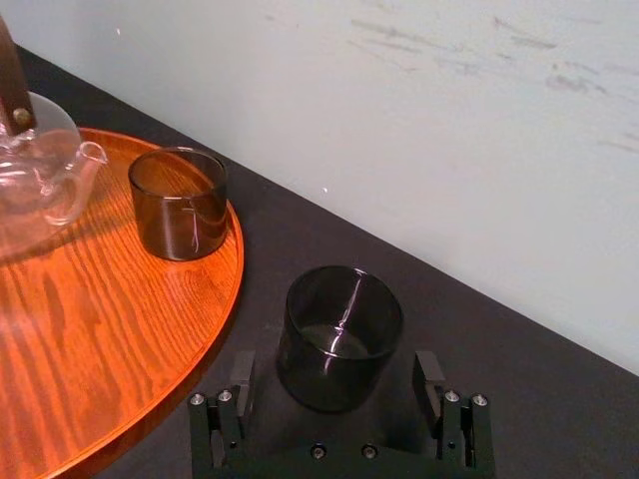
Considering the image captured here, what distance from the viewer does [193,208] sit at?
0.869ft

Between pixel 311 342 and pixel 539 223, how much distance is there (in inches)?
7.94

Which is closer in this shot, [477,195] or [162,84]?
[477,195]

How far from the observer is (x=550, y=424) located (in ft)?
0.82

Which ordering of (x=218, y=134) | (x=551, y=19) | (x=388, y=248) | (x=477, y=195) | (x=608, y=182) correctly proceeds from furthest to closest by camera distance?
(x=218, y=134)
(x=388, y=248)
(x=477, y=195)
(x=608, y=182)
(x=551, y=19)

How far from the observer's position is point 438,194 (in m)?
0.32

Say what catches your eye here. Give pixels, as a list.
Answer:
- glass (339,335)

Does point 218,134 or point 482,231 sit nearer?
point 482,231

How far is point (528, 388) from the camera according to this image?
0.27 m

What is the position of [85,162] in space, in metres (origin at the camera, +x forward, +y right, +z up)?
(0.236, -0.143, 0.051)

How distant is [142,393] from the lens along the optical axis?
21.4 centimetres

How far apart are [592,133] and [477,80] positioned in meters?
0.08

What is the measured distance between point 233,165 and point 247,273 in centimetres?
17.0

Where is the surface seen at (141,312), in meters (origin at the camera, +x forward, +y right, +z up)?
(0.253, -0.117, -0.043)

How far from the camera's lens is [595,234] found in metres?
0.27

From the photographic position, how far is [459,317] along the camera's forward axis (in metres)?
0.31

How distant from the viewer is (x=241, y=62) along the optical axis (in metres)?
0.37

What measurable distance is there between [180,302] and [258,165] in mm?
198
